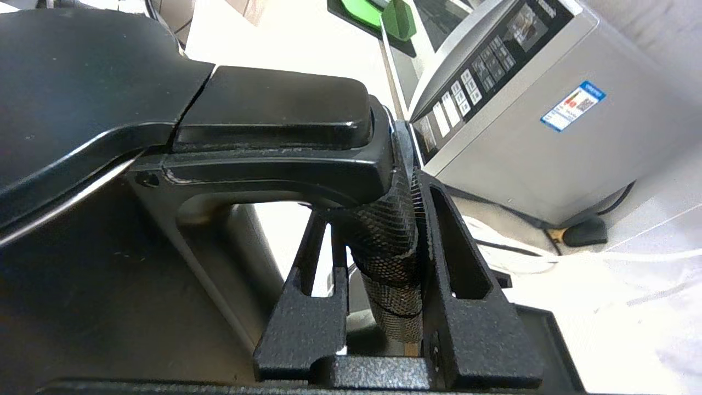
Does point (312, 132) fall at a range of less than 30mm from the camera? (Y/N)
N
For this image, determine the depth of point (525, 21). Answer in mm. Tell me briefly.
Maybe 393mm.
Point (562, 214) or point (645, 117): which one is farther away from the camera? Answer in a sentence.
I'd go with point (562, 214).
